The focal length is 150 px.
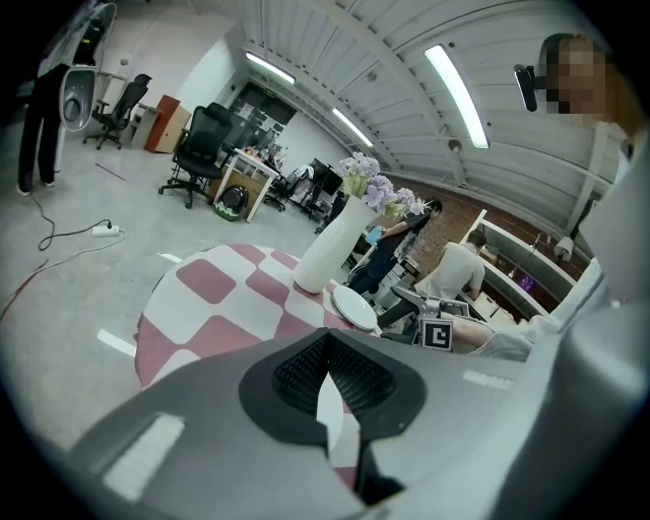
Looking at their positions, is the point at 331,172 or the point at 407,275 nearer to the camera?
the point at 407,275

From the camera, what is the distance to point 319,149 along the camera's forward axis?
4.091 meters

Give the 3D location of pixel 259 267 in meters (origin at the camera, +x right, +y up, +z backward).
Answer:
(-0.146, -0.024, -0.313)

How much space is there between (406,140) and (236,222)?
3613 millimetres

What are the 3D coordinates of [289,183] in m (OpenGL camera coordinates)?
(-0.802, 1.572, -3.059)

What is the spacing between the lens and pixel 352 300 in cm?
43.4

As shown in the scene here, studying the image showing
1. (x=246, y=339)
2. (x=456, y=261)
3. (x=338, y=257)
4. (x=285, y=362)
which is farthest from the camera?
(x=456, y=261)

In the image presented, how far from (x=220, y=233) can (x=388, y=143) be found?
4.098 m

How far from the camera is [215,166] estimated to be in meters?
1.458

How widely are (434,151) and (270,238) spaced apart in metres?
3.383

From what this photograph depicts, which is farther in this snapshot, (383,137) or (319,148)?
(319,148)

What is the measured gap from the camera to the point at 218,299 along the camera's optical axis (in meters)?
0.192

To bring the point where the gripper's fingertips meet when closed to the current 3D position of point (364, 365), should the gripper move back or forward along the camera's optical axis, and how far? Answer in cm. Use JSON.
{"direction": "back", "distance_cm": 4.0}

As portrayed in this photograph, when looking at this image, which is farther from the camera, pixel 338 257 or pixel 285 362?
pixel 338 257

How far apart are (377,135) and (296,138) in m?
2.289

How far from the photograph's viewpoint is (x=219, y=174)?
1.349 meters

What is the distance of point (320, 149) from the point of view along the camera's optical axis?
409.6cm

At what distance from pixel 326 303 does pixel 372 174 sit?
0.981 ft

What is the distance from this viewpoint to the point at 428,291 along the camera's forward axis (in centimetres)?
126.1

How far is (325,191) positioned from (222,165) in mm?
3693

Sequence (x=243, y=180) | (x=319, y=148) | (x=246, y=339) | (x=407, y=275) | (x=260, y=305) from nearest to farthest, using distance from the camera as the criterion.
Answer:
(x=246, y=339) → (x=260, y=305) → (x=243, y=180) → (x=407, y=275) → (x=319, y=148)

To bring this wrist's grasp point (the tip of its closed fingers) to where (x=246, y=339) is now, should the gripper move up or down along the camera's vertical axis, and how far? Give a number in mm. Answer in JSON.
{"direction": "down", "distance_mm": 55}

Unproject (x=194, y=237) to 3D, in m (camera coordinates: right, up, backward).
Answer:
(-1.126, 0.165, -1.059)

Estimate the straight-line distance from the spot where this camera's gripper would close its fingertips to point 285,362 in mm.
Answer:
52

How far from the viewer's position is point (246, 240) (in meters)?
1.565

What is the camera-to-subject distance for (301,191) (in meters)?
3.350

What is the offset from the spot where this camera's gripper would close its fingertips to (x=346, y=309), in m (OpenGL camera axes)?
(0.040, -0.078, -0.259)
